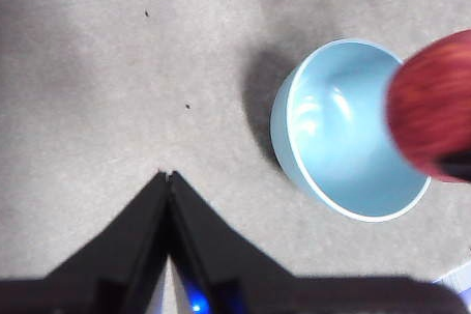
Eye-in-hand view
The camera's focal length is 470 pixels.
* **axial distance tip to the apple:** 0.092 metres
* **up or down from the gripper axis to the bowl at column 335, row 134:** down
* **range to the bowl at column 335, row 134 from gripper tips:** 0.280 metres
